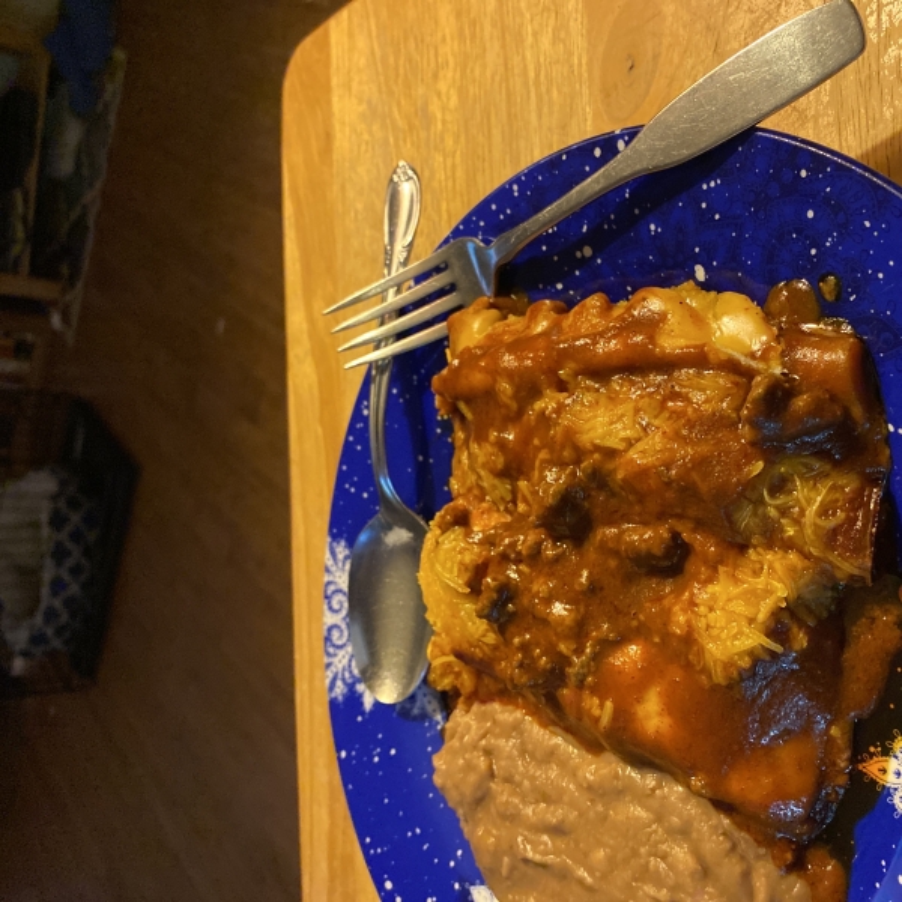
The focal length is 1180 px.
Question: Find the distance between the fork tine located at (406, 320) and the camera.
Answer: Approximately 14 inches

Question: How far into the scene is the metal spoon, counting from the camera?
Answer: Approximately 14 inches

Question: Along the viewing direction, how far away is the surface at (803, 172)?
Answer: Approximately 11 inches

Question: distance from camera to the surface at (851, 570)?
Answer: Approximately 10 inches

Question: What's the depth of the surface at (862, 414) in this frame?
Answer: Approximately 11 inches

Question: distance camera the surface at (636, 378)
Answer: Approximately 11 inches

